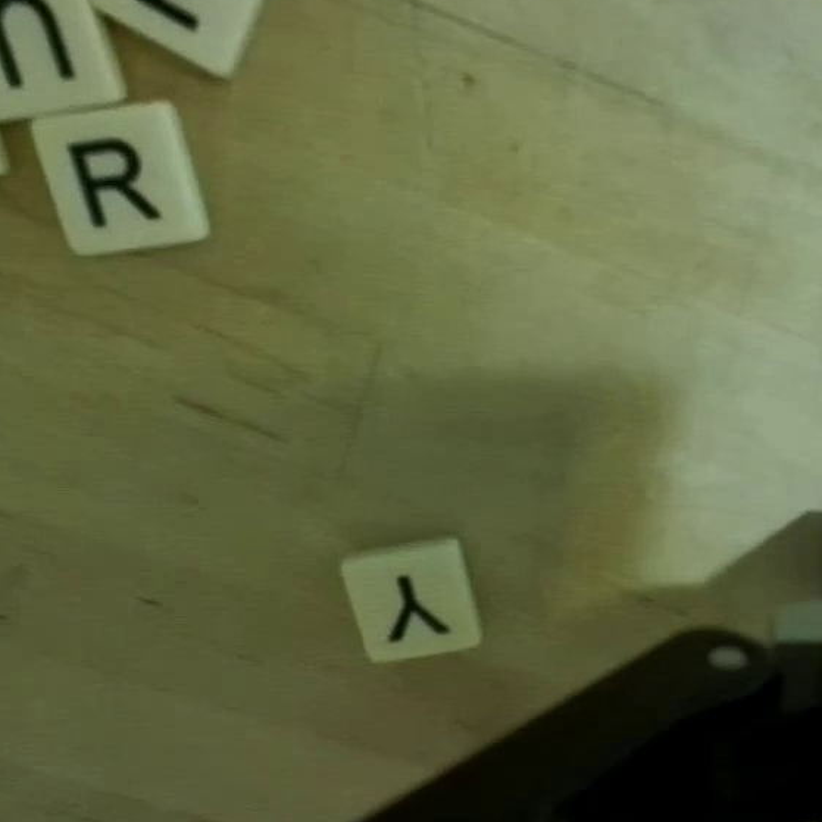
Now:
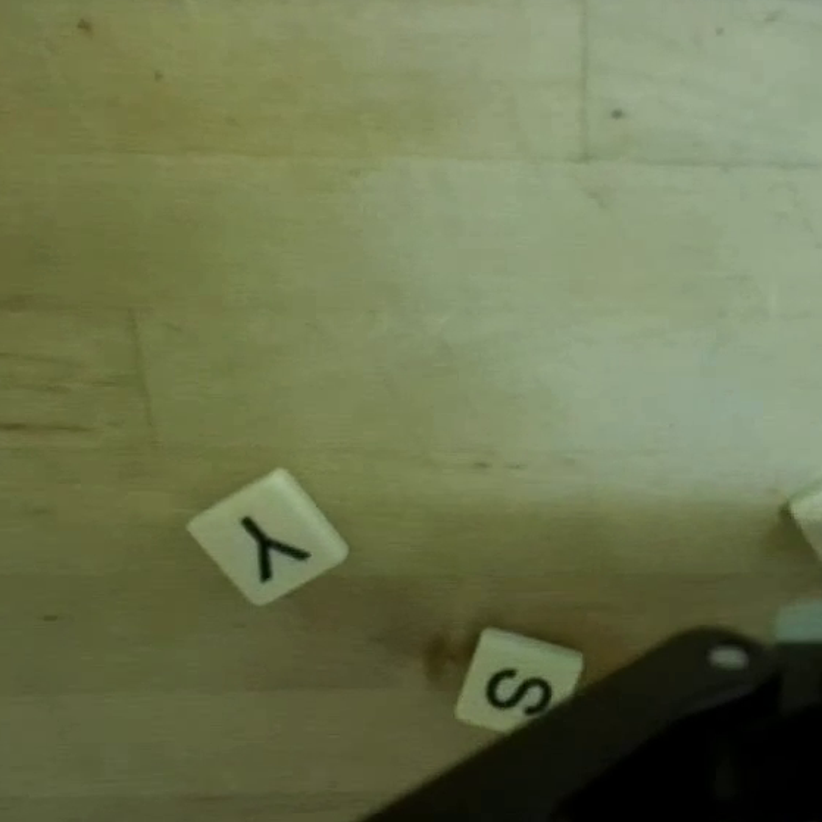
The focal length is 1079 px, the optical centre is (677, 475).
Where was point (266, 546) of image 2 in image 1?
[411, 609]
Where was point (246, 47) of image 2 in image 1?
[609, 154]
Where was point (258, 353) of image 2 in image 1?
[483, 426]
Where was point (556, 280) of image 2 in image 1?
[793, 457]
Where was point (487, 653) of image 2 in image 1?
hidden
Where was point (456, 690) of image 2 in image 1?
hidden
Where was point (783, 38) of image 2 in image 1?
out of view
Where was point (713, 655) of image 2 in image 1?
on the gripper
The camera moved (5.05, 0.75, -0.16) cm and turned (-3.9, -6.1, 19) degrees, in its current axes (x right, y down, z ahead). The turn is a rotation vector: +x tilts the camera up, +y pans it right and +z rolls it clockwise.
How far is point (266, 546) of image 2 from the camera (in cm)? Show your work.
In image 1: (411, 609)
Lens distortion: small
With the camera's turn undone = (411, 609) rotated by (3.9, 6.1, -19) degrees = (574, 593)
Parallax in x = 574 − 266 = 308 px
Pixels from centre = 574 − 677 = -103 px
Depth = (focal length × move right − pixels from centre × move ahead) / parallax = (1079 × 5.05 − (-103) × (-0.16)) / 308 = (5448.95 − 16.48) / 308 = 5432.47 / 308 = 17.6 cm
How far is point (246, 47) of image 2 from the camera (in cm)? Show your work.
In image 1: (609, 154)
Lens distortion: small
With the camera's turn undone = (609, 154) rotated by (3.9, 6.1, -19) degrees = (607, 98)
Parallax in x = 607 − 246 = 361 px
Pixels from centre = 607 − 677 = -70 px
Depth = (focal length × move right − pixels from centre × move ahead) / parallax = (1079 × 5.05 − (-70) × (-0.16)) / 361 = (5448.95 − 11.2) / 361 = 5437.75 / 361 = 15.1 cm
